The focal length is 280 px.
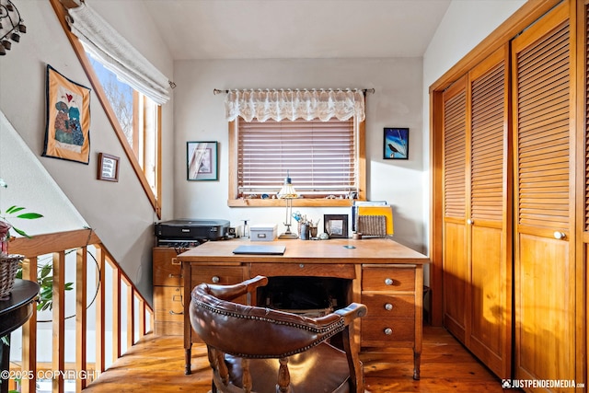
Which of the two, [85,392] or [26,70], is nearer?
[26,70]

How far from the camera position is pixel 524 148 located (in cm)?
157

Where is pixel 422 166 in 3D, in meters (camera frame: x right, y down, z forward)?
(1.22, -0.29, 2.66)

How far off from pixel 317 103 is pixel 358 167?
0.71 m

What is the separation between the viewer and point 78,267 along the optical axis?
167 cm

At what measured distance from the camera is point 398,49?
259cm

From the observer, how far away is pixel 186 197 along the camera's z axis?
8.94 ft

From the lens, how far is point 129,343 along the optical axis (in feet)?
7.06

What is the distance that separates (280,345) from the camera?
2.92 ft

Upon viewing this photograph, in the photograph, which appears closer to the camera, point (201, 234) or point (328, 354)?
point (328, 354)

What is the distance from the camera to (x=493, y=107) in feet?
5.90

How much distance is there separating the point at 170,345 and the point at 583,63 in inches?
117

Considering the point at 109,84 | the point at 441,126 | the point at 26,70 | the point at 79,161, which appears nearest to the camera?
the point at 26,70

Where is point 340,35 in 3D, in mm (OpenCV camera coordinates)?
(402, -1422, 2480)

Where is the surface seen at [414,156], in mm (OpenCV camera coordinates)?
(1140, -376, 2668)

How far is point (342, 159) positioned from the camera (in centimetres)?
273

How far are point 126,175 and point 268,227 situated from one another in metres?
1.12

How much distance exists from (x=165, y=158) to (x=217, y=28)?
123cm

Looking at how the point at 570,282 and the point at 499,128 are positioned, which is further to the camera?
the point at 499,128

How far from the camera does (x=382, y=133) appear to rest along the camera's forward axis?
268 cm

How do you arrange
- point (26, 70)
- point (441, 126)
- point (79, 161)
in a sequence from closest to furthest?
point (26, 70)
point (79, 161)
point (441, 126)

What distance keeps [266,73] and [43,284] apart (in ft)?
7.64

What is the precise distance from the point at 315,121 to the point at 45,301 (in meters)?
2.39
